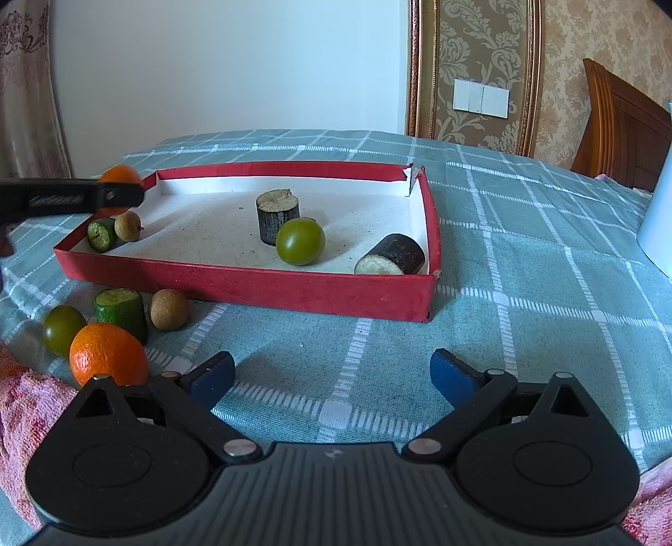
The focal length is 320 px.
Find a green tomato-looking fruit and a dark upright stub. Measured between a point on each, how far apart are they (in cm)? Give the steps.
Green tomato-looking fruit: pixel (300, 242), depth ≈ 20.7 cm
Dark upright stub: pixel (277, 214), depth ≈ 23.4 cm
Gap across the image ≈ 3.2 cm
Depth gap = 23.4 − 20.7 = 2.7 cm
Total distance = √(gap across the image² + depth gap²) = √(3.2² + 2.7²) = 4.2 cm
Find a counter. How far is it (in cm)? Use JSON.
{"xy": [525, 235], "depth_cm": 26.8}
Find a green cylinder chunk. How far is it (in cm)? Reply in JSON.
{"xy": [120, 309], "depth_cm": 14.9}
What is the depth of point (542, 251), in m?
0.245
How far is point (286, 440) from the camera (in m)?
0.124
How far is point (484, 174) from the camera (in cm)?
40.9
